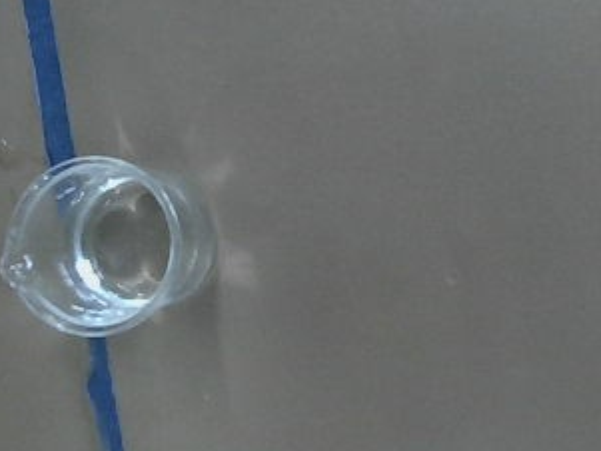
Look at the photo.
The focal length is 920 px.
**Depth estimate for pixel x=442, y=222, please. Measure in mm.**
306 mm

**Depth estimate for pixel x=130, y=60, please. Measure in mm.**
316 mm

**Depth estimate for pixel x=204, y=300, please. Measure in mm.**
316 mm

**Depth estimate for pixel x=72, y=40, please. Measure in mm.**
318 mm

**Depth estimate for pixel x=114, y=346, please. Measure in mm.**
320 mm

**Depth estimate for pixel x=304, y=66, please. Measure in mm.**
310 mm

